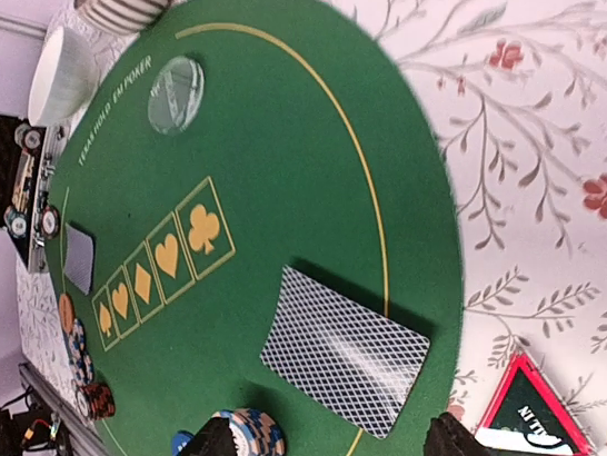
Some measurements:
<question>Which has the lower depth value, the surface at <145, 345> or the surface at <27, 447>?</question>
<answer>the surface at <145, 345></answer>
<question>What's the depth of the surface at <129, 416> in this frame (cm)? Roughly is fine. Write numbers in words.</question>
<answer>thirty-one centimetres</answer>
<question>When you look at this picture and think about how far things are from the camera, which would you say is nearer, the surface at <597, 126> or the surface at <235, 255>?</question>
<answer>the surface at <597, 126></answer>
